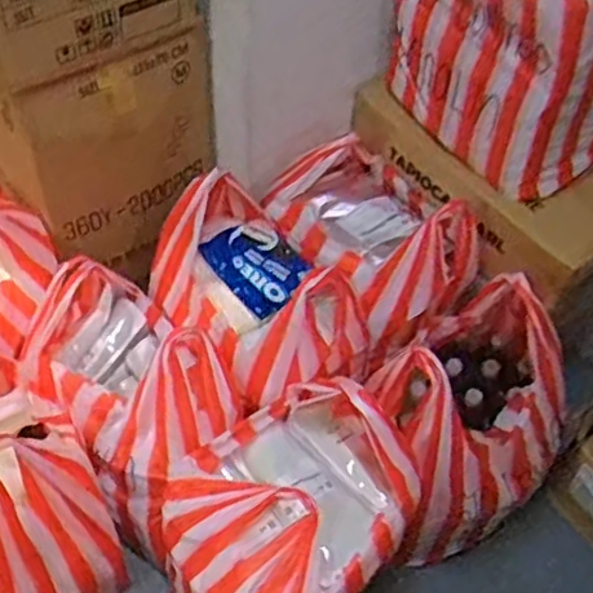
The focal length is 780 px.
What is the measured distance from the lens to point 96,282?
1442 millimetres

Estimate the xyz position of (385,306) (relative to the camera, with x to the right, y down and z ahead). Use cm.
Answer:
(16.0, 2.2, 147.3)

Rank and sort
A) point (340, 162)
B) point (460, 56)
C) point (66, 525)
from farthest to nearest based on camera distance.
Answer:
1. point (340, 162)
2. point (460, 56)
3. point (66, 525)

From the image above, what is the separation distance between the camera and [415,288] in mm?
1446

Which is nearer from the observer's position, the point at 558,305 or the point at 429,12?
the point at 429,12

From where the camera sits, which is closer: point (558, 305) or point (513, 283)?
point (513, 283)

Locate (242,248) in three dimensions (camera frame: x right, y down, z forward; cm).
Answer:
(-10.5, -8.7, 147.6)

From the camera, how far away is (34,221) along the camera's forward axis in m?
1.470

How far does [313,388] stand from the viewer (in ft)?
4.165

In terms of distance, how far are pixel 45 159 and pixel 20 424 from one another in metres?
0.475

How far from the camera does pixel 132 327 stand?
1473mm

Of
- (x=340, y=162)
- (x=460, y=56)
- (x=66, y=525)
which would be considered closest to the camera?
(x=66, y=525)

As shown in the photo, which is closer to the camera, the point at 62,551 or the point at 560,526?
the point at 62,551

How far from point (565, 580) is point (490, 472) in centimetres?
41.5

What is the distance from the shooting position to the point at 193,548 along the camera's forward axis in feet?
3.906

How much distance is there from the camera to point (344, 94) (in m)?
1.562

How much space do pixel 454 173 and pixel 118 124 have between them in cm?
62.8

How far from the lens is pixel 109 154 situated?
1.462m

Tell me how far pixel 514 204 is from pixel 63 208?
0.831 meters

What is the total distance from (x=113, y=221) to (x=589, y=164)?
0.884m

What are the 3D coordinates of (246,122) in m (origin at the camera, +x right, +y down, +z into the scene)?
(-0.097, -0.318, 1.466)

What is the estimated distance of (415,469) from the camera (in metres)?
1.228

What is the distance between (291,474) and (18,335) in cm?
61.0
